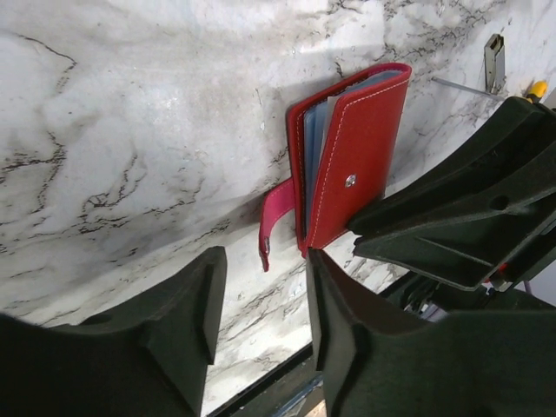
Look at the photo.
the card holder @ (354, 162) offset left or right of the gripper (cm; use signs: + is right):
4.5
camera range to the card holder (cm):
17.8
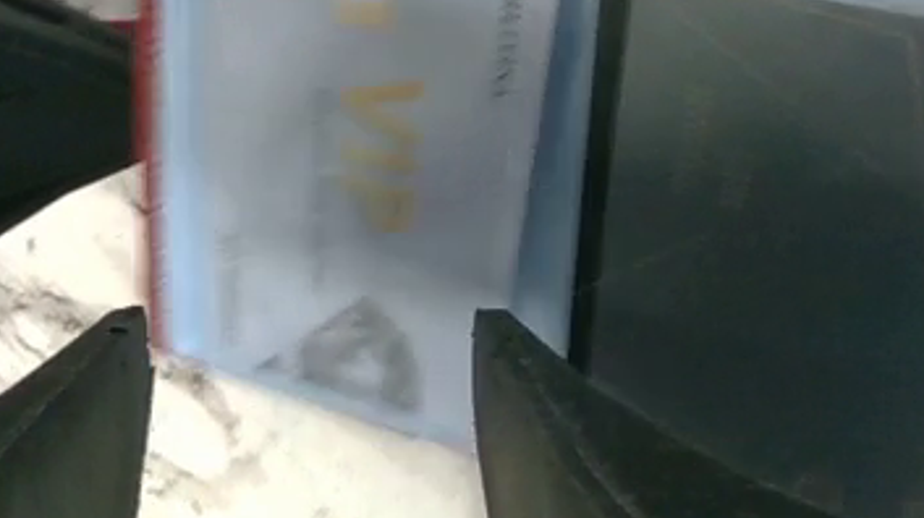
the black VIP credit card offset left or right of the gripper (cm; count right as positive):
6.0
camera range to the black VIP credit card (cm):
11.6
